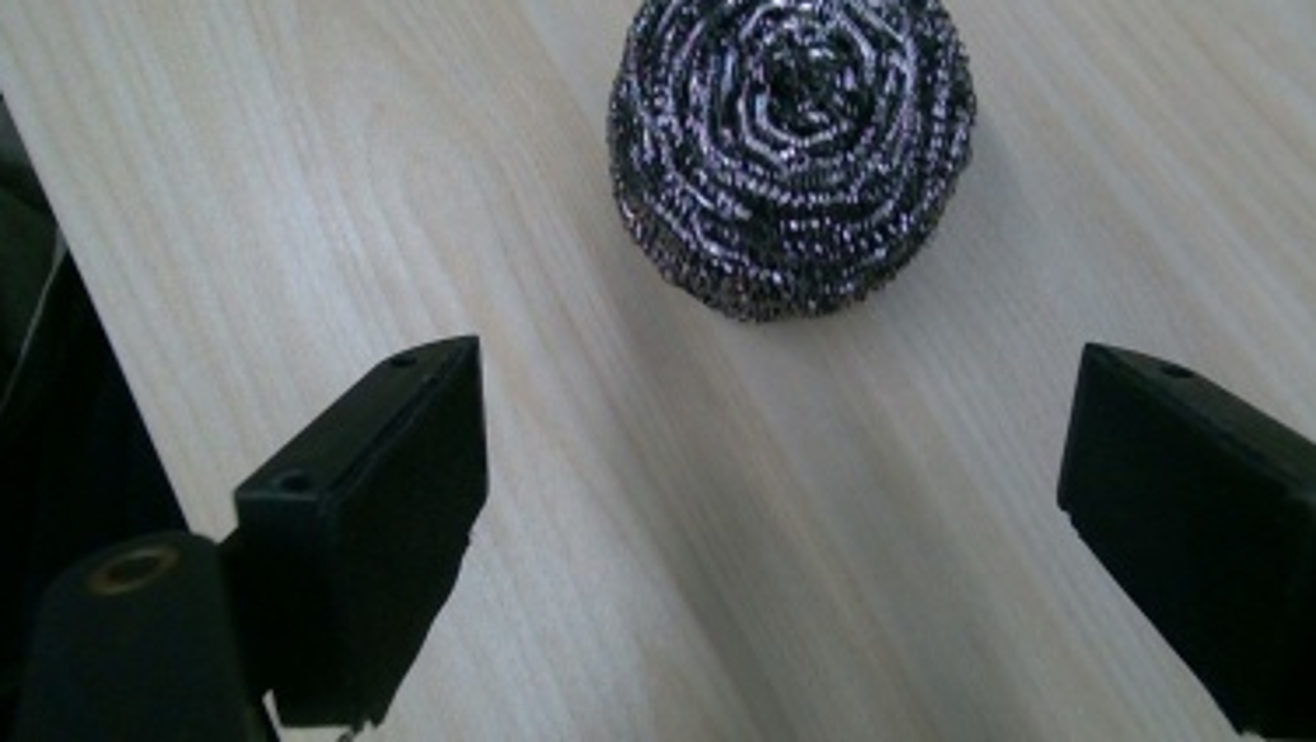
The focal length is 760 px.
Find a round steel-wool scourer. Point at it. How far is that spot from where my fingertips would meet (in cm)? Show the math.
Where the fingertips would meet: pixel (758, 365), depth ≈ 11.2 cm
Round steel-wool scourer: pixel (792, 124), depth ≈ 11.0 cm
Forward = object depth − fingertip depth = 11.0 − 11.2 = -0.2 cm
Right of the fingertips ≈ 0.5 cm
Down from the fingertips ≈ -3.5 cm
Distance = √(forward² + right² + down²) = √((-0.2)² + 0.5² + (-3.5)²) = 3.5 cm
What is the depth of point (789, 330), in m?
0.14
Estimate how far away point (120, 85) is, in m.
0.16
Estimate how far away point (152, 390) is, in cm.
15.0
